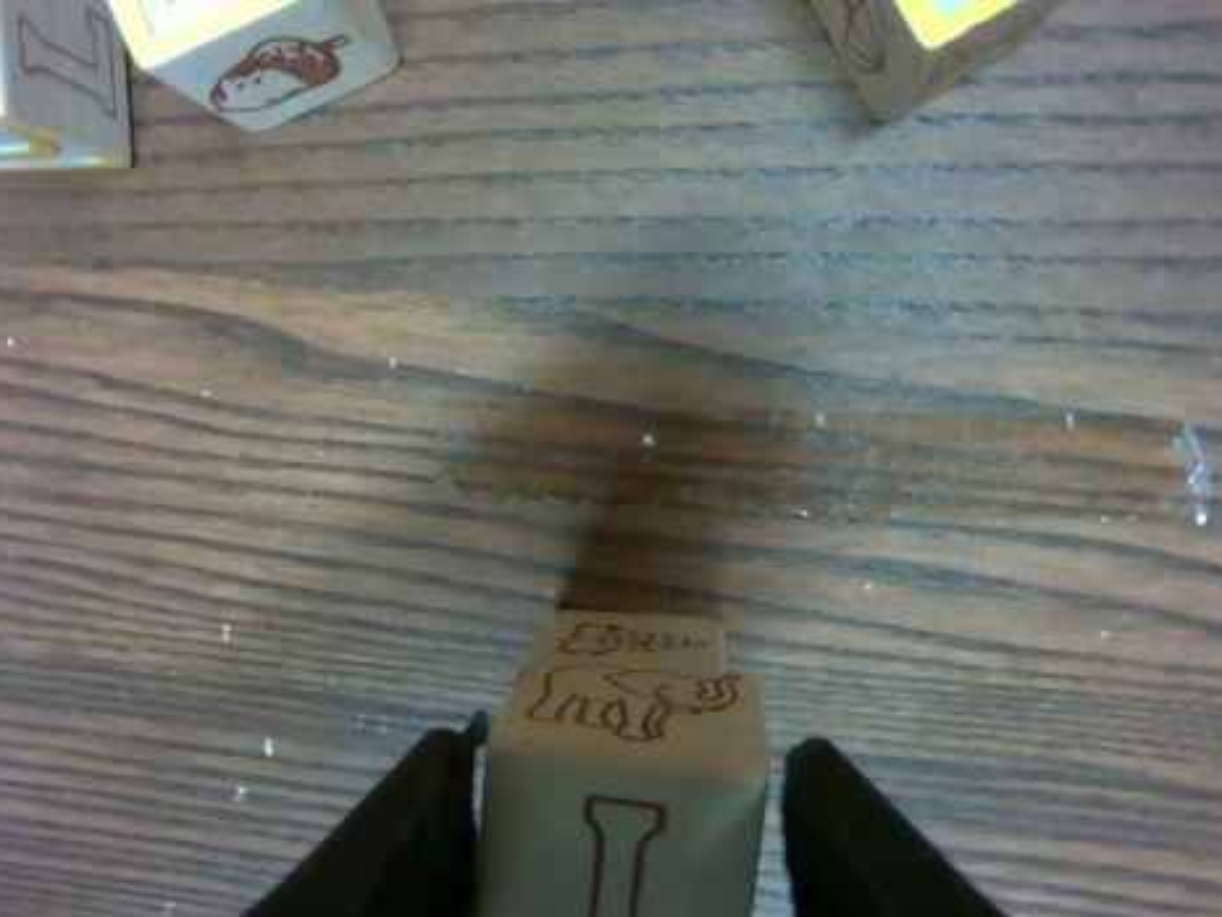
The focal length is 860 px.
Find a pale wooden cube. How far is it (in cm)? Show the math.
Position in the image: (258, 56)
Edges: (140, 65), (398, 65)
Apparent size = 398 − 140 = 258 px
Actual size ≈ 3.9 cm
Depth = focal length × actual size ÷ apparent size = 860 × 3.9 ÷ 258 = 13.0 cm
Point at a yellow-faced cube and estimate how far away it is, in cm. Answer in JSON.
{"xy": [913, 43], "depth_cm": 11.3}
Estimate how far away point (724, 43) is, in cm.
14.2
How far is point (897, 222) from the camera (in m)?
0.14
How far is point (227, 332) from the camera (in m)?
0.15
